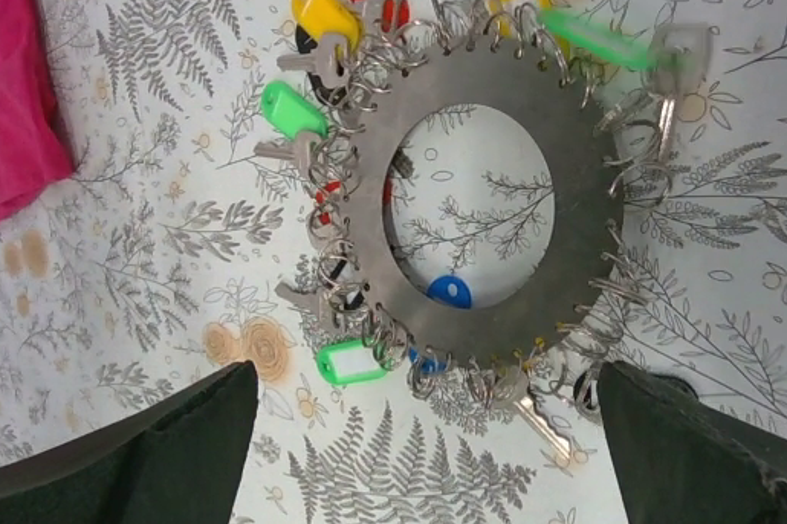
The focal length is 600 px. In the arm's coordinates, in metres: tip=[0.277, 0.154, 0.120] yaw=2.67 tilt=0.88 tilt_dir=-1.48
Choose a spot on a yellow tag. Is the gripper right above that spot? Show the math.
Yellow tag: pixel (320, 12)
Going straight down, the gripper lands at: (572, 309)
Offset right in the image ≈ -0.128 m
Offset up in the image ≈ 0.129 m
Image right, in the arm's axes = (cos(yaw), sin(yaw)) = (cos(2.67), sin(2.67)) = (-0.891, 0.454)
Image up, in the arm's axes = (-sin(yaw), cos(yaw)) = (-0.454, -0.891)
Move = offset right × image right + offset up × image up = -0.128 × (-0.891, 0.454) + 0.129 × (-0.454, -0.891) = (0.055, -0.173) m
Target = tip + move = (0.277, 0.154) + (0.055, -0.173) = (0.332, -0.019) m
Distance to move = √(0.055² + (-0.173)²) = 0.182 m
Lined up (within 0.02 m)? 0.182 ≥ 0.02, so no
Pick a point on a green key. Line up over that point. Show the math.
Green key: pixel (289, 112)
Going straight down, the gripper lands at: (572, 309)
Offset right in the image ≈ -0.156 m
Offset up in the image ≈ 0.086 m
Image right, in the arm's axes = (cos(yaw), sin(yaw)) = (cos(2.67), sin(2.67)) = (-0.891, 0.454)
Image up, in the arm's axes = (-sin(yaw), cos(yaw)) = (-0.454, -0.891)
Move = offset right × image right + offset up × image up = -0.156 × (-0.891, 0.454) + 0.086 × (-0.454, -0.891) = (0.100, -0.147) m
Target = tip + move = (0.277, 0.154) + (0.100, -0.147) = (0.377, 0.007) m
Distance to move = √(0.100² + (-0.147)²) = 0.178 m
Lined up to begin with (within 0.02 m)? 0.178 ≥ 0.02, so no
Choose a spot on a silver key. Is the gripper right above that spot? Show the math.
Silver key: pixel (323, 61)
Going straight down, the gripper lands at: (572, 309)
Offset right in the image ≈ -0.131 m
Offset up in the image ≈ 0.108 m
Image right, in the arm's axes = (cos(yaw), sin(yaw)) = (cos(2.67), sin(2.67)) = (-0.891, 0.454)
Image up, in the arm's axes = (-sin(yaw), cos(yaw)) = (-0.454, -0.891)
Move = offset right × image right + offset up × image up = -0.131 × (-0.891, 0.454) + 0.108 × (-0.454, -0.891) = (0.068, -0.156) m
Target = tip + move = (0.277, 0.154) + (0.068, -0.156) = (0.345, -0.002) m
Distance to move = √(0.068² + (-0.156)²) = 0.170 m
Lined up (within 0.02 m)? 0.170 ≥ 0.02, so no
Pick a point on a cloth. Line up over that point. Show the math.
Cloth: pixel (0, 153)
Going straight down, the gripper lands at: (572, 309)
Offset right in the image ≈ -0.429 m
Offset up in the image ≈ 0.076 m
Image right, in the arm's axes = (cos(yaw), sin(yaw)) = (cos(2.67), sin(2.67)) = (-0.891, 0.454)
Image up, in the arm's axes = (-sin(yaw), cos(yaw)) = (-0.454, -0.891)
Move = offset right × image right + offset up × image up = -0.429 × (-0.891, 0.454) + 0.076 × (-0.454, -0.891) = (0.348, -0.262) m
Target = tip + move = (0.277, 0.154) + (0.348, -0.262) = (0.625, -0.108) m
Distance to move = √(0.348² + (-0.262)²) = 0.436 m
Lined up to begin with (within 0.02 m)? 0.436 ≥ 0.02, so no
